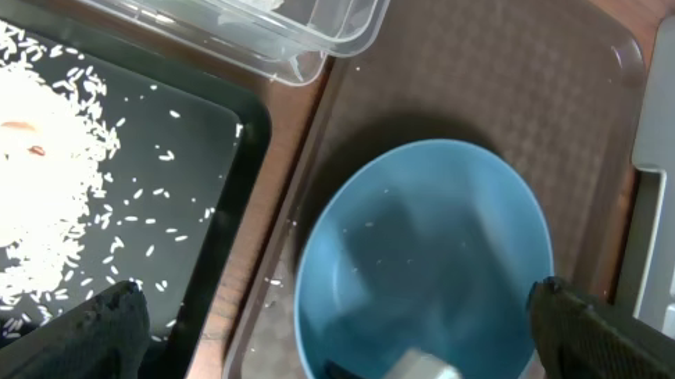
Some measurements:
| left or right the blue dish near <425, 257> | right |
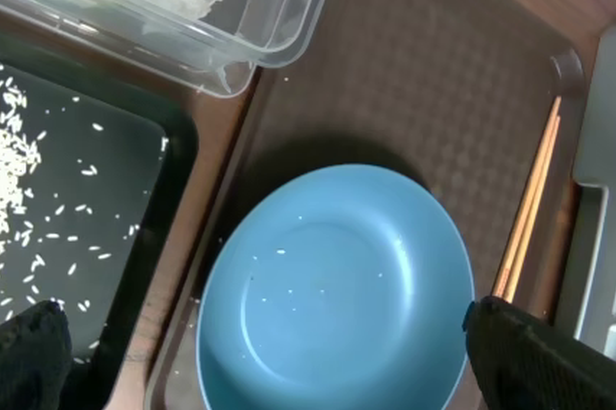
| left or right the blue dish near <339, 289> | right |
